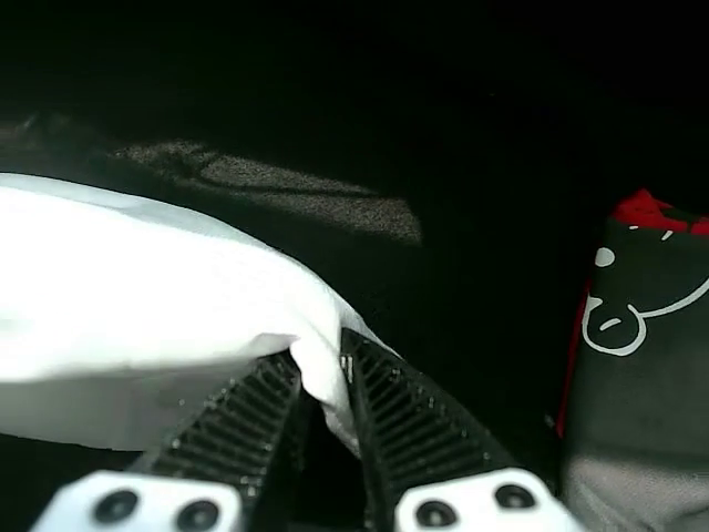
1. Pixel (42, 92) is further than pixel (391, 492) by how much? Roughly is fine.
23 cm
2. Pixel (340, 267) is further than pixel (30, 274) by how much? Roughly is fine.
15 cm
3. Pixel (366, 136) is further than pixel (215, 351) by how much? Roughly is fine.
16 cm
4. Taking 20 cm as the threshold, is pixel (348, 91) beyond it from the camera? (Y/N)
Y
5. Distance of pixel (42, 92) relative to pixel (340, 267)? Roughly is fine.
21 cm
